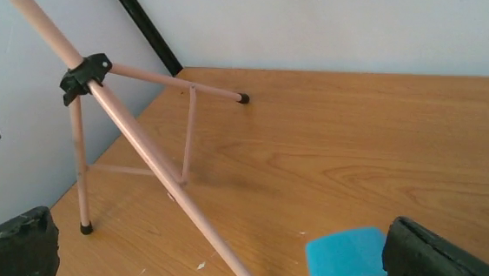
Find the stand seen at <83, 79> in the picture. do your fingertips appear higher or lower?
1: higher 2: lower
2
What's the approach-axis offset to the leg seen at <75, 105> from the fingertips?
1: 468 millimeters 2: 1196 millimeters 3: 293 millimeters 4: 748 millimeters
3
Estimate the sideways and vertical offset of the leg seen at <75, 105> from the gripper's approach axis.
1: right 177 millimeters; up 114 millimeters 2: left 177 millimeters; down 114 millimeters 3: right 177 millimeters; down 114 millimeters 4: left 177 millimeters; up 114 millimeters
2
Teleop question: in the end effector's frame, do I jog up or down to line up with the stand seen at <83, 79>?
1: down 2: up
1
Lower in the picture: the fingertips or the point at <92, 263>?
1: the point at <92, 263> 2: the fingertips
1
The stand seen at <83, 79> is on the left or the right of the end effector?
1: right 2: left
2
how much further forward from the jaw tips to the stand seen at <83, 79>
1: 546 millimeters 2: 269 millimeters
2
